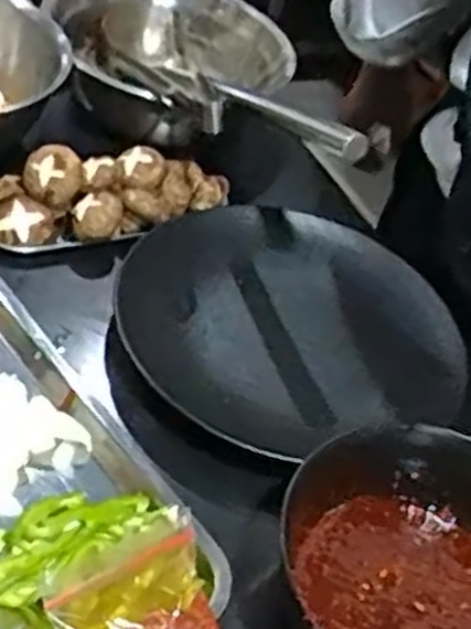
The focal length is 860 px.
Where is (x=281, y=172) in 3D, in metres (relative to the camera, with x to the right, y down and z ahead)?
(0.050, -0.152, 0.954)

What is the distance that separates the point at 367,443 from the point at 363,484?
2.9cm

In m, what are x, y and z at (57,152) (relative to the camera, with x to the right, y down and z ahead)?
(-0.142, -0.128, 0.697)

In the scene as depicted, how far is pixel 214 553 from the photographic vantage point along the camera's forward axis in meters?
0.53

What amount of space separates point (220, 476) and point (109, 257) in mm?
220

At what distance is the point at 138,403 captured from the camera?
628 millimetres

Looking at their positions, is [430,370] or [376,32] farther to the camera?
[376,32]

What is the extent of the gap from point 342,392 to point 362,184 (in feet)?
1.49

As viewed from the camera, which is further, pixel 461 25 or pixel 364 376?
pixel 461 25

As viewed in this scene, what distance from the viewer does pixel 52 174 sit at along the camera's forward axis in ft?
2.28

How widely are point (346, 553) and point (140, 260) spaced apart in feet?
0.99

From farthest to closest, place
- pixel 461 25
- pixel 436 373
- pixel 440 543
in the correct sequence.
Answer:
1. pixel 461 25
2. pixel 436 373
3. pixel 440 543

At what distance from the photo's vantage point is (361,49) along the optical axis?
34.46 inches

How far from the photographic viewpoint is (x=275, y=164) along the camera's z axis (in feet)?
3.14

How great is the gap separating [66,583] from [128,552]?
0.129 feet

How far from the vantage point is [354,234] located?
0.77m

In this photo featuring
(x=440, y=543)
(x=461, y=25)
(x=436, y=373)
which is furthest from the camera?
(x=461, y=25)

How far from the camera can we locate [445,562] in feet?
1.80

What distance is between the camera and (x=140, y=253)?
28.46 inches

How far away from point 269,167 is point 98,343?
0.37 metres

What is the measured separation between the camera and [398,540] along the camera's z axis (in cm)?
55.2

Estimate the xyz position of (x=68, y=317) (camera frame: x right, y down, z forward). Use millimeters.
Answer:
(-130, 2, 674)

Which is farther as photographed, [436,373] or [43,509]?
[436,373]
